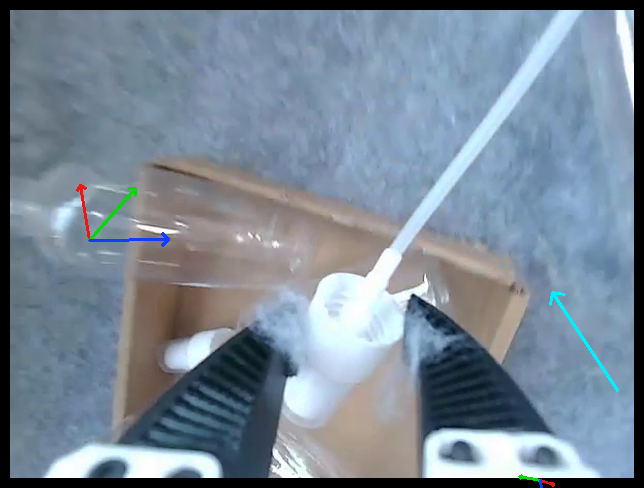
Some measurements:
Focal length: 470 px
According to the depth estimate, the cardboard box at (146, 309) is 22 cm from the camera.
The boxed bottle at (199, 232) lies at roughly 22 cm from the camera.
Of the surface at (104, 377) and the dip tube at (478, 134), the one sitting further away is the surface at (104, 377).
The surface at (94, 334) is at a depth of 27 cm.
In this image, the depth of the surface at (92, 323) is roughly 27 cm.
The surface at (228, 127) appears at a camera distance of 21 cm.
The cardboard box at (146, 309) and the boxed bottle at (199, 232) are 4 cm apart.
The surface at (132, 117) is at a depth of 22 cm.
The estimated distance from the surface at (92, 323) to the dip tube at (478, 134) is 22 cm.
